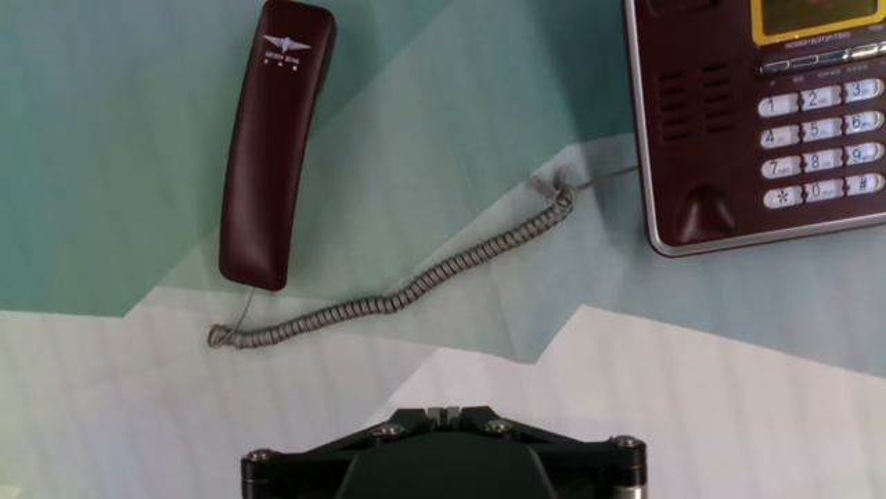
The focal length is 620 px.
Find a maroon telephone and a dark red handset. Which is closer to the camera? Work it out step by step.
Maroon telephone: pixel (757, 71), depth ≈ 36.2 cm
Dark red handset: pixel (291, 54), depth ≈ 40.3 cm
Depths: 36.2 < 40.3
Answer: maroon telephone
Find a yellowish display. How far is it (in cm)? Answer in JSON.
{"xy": [807, 22], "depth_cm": 35.1}
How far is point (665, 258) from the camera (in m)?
0.427
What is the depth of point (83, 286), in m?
0.474
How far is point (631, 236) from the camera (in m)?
0.427
